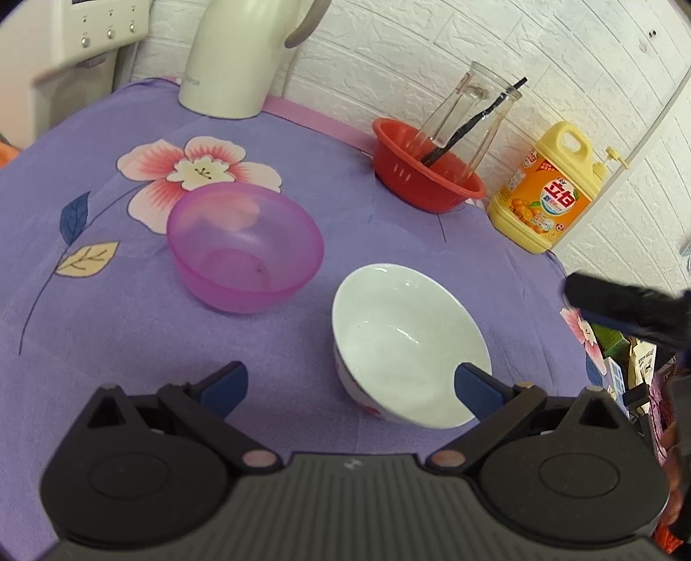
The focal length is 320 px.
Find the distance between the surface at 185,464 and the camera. Approx. 5.2 cm.
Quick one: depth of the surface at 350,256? Approx. 28.4 cm.
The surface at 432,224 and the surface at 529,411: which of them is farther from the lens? The surface at 432,224.
